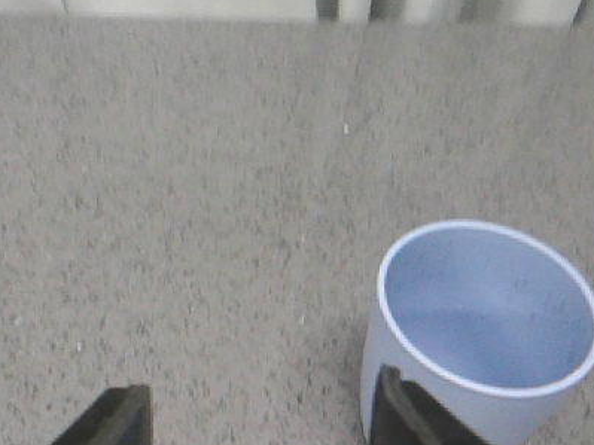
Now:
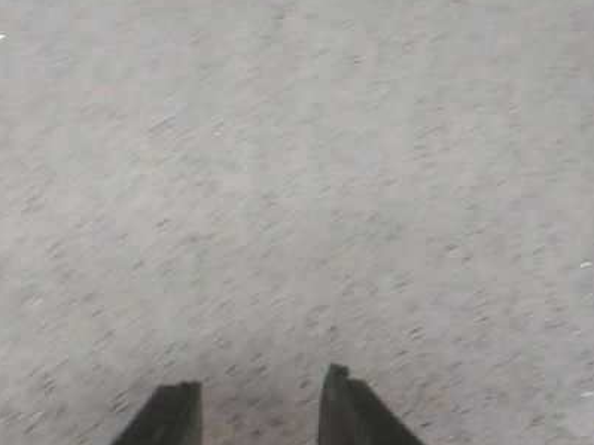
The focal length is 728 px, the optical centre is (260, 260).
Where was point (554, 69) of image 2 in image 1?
[587, 171]
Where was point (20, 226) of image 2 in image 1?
[139, 217]
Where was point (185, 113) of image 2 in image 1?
[283, 162]
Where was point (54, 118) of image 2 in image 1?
[177, 152]
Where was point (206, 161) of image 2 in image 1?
[298, 194]
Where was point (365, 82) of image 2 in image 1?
[432, 160]
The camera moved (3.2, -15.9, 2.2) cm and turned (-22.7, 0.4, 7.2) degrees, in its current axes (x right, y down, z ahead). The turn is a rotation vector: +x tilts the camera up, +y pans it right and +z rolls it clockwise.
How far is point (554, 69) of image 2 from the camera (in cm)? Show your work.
Same point in image 1: (587, 171)
Lens distortion: small
With the camera's turn undone = (587, 171) rotated by (22.7, -0.4, -7.2) degrees = (595, -203)
Shift in y = -203 − 69 = -272 px
Pixels from centre = -203 − 260 = -463 px
Depth = (focal length × move down − pixels from centre × move ahead) / shift = (728 × (-15.9) − (-463) × 2.2) / (-272) = (-11575.2 − (-1018.6)) / (-272) = -10556.6 / (-272) = 38.8 cm
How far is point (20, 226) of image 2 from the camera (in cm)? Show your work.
Same point in image 1: (139, 217)
Lens distortion: small
With the camera's turn undone = (139, 217) rotated by (22.7, -0.4, -7.2) degrees = (96, -77)
Shift in y = -77 − 226 = -303 px
Pixels from centre = -77 − 260 = -337 px
Depth = (focal length × move down − pixels from centre × move ahead) / shift = (728 × (-15.9) − (-337) × 2.2) / (-303) = (-11575.2 − (-741.4)) / (-303) = -10833.8 / (-303) = 35.8 cm
